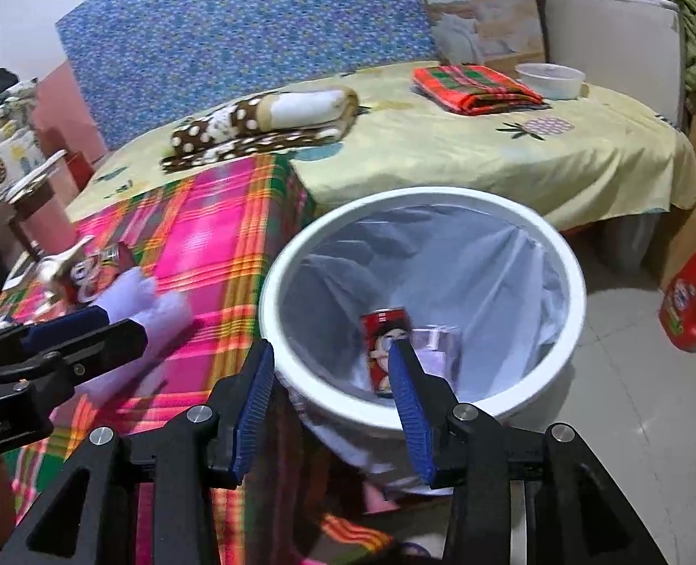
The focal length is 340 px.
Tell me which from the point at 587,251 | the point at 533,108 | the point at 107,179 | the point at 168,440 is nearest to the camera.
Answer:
the point at 168,440

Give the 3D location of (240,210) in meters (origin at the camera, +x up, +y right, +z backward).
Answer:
(0.084, -0.125, -0.376)

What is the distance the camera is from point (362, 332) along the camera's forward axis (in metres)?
0.354

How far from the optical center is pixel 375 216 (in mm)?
332

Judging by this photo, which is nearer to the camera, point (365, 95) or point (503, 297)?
point (503, 297)

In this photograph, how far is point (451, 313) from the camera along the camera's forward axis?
13.55 inches

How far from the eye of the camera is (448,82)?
30.29 inches

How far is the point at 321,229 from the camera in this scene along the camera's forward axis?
30.9 centimetres

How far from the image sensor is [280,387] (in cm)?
23.4

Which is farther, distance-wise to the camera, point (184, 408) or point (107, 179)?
point (107, 179)

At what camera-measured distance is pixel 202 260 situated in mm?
314

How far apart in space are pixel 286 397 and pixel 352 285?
0.485 ft

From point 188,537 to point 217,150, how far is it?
857 mm

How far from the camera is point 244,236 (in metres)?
0.332

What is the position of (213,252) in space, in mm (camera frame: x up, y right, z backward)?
(30, -134, -321)

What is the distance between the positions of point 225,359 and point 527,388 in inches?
7.54

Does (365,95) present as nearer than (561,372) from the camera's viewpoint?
No

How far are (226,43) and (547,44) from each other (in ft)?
4.206

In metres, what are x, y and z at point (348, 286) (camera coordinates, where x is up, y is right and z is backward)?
(-0.004, 0.000, -0.346)

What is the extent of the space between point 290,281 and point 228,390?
19.4 centimetres

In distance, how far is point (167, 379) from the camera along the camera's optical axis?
21.4 centimetres

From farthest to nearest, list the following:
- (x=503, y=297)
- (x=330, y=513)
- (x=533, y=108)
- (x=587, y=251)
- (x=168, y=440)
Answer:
(x=587, y=251), (x=533, y=108), (x=503, y=297), (x=330, y=513), (x=168, y=440)

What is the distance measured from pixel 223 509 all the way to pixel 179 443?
0.119 m
